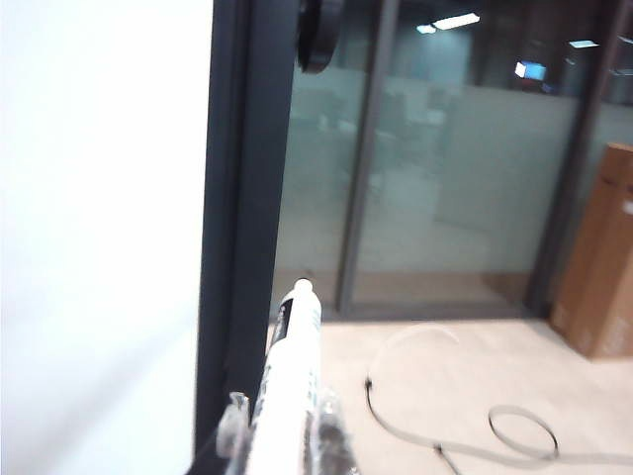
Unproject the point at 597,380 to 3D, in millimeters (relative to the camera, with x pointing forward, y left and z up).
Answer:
(2041, -1247, -653)

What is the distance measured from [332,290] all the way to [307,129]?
2.597 ft

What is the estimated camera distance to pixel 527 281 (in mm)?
2464

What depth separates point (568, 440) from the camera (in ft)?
5.356

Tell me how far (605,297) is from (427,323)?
83.2cm

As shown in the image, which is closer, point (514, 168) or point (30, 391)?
point (30, 391)

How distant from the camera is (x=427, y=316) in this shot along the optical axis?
7.834ft

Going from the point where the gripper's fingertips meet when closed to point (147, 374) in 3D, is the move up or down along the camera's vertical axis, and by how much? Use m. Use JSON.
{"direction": "down", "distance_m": 0.041}

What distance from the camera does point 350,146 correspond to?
6.309 ft

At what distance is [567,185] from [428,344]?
40.50 inches

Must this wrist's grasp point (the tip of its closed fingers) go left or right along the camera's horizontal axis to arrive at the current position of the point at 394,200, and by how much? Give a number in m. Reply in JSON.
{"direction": "right", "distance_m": 0.346}

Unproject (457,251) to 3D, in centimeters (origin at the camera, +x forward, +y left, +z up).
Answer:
(229.6, -69.0, -8.1)

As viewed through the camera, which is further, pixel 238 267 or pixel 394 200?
pixel 394 200

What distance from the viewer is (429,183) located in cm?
211.0

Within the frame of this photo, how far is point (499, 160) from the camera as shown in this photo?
214.5 centimetres

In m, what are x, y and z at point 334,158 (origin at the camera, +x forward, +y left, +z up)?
(1.926, -0.054, 0.331)

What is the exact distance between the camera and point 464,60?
1.906 metres

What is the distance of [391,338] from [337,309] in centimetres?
30.3

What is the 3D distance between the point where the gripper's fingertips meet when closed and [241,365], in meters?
0.162

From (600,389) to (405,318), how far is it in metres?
0.908

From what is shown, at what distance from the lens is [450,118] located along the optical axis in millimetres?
2006

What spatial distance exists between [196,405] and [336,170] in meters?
1.731

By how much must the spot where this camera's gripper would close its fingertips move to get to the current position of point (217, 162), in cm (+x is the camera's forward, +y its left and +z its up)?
(12.1, 4.2, 7.2)

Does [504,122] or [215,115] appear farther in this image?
[504,122]

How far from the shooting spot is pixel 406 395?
5.943 feet
